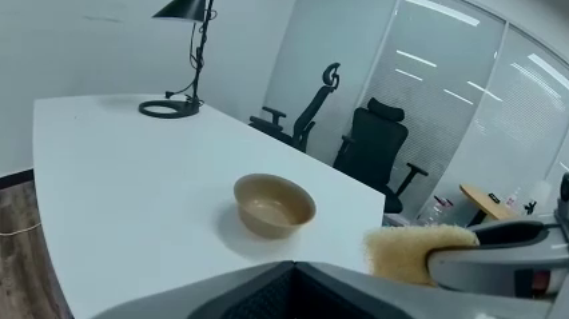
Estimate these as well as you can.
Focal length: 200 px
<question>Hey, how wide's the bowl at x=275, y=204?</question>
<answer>108 mm</answer>
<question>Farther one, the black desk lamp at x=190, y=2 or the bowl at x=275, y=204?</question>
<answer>The black desk lamp</answer>
